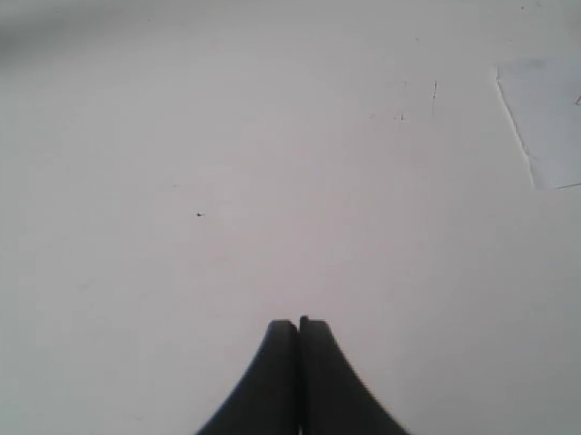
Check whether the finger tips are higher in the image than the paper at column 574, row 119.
No.

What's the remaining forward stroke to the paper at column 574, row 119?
Roughly 0.249 m.

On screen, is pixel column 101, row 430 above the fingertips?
No.

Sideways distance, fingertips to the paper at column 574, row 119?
Looks like 0.186 m right.

